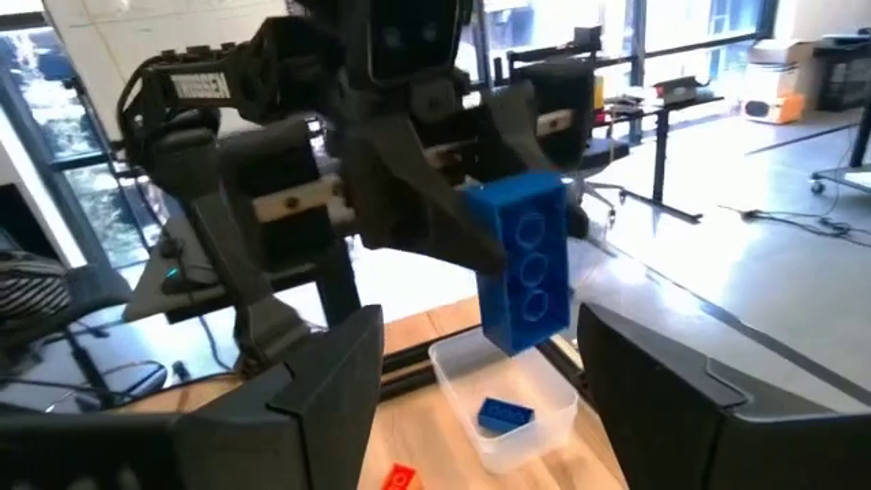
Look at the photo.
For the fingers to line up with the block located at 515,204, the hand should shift 0.018 m right.
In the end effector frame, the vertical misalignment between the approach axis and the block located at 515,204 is 0.009 m up.
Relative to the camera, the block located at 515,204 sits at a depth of 0.178 m.
